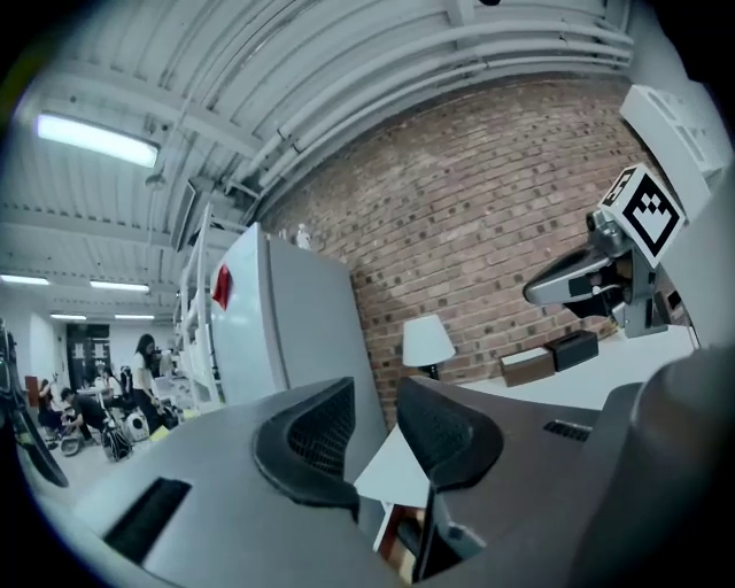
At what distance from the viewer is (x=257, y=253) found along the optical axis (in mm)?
472

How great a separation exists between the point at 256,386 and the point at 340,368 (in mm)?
318

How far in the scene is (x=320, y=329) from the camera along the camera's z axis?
0.640 m

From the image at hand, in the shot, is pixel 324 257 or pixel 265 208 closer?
pixel 324 257

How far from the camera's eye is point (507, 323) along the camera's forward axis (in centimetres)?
64.1

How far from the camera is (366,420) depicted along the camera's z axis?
2.245 ft

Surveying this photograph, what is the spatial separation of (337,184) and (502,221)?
3.523 feet

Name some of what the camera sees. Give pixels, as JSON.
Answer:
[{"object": "drawer", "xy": [402, 541]}]

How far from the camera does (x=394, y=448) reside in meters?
0.415

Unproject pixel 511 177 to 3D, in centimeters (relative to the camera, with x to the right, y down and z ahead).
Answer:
(69.8, -57.8, 62.4)

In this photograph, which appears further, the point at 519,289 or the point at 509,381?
the point at 519,289

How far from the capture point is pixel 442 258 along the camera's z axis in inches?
31.03

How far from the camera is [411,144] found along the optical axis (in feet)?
2.863

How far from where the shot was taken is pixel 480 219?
2.315ft

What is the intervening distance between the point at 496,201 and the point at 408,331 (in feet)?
2.442

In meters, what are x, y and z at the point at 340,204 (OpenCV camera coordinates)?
(-0.206, -0.604, 1.099)

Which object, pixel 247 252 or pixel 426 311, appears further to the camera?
pixel 426 311

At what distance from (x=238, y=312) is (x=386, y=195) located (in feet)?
3.100
